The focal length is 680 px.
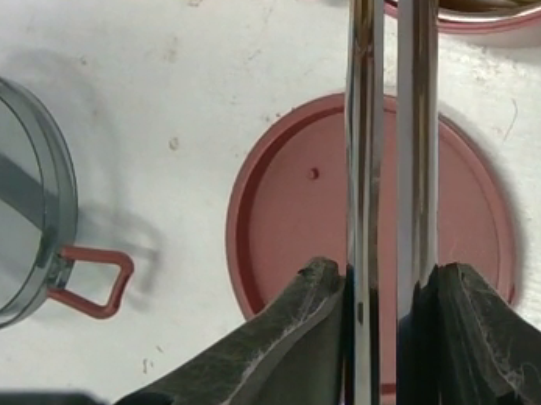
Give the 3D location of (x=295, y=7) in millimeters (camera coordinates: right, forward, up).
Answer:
(13, 325, 94)

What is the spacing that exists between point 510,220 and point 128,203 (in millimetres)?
219

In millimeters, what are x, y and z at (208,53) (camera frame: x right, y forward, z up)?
(-30, 358, 76)

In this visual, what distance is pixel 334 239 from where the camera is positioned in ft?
1.07

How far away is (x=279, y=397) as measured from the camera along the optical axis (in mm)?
76

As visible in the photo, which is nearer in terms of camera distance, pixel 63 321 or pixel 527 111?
pixel 527 111

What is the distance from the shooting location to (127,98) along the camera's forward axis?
39.3cm

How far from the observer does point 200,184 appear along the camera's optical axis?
371mm

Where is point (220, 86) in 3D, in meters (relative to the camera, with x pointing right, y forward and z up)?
(-0.024, 0.356, 0.059)

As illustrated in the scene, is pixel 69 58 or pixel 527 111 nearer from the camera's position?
pixel 527 111

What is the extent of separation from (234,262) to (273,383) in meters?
0.27

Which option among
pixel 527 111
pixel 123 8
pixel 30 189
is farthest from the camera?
pixel 30 189

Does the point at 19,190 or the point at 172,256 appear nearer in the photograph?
the point at 172,256

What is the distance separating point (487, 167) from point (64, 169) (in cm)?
21.8

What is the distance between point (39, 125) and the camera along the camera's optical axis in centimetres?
37.4

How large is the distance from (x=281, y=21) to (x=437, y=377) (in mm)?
252

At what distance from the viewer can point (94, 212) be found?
0.42 metres

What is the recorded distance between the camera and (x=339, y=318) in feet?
0.41

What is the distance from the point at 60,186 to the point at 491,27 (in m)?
0.24

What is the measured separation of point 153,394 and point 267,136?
25.7 centimetres

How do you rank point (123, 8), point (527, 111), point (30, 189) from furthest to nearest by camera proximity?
point (30, 189) → point (123, 8) → point (527, 111)

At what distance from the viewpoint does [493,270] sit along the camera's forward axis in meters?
0.28

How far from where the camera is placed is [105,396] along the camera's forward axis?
432 millimetres
